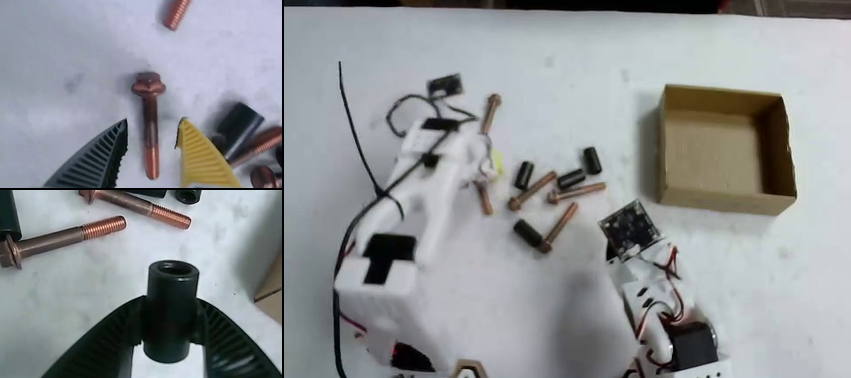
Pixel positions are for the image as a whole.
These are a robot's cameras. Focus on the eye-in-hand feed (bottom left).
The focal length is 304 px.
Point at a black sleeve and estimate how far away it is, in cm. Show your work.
Location: (169, 311)
Edge pixels: (171, 260), (171, 363)
Span in the image = 363 - 260 = 103 px
Real span: about 4.2 cm
Distance = focal length * real span / span in the image = 304 * 4.2 / 103 = 12.4 cm
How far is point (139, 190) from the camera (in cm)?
20.0
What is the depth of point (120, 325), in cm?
11.2
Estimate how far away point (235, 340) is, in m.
0.105
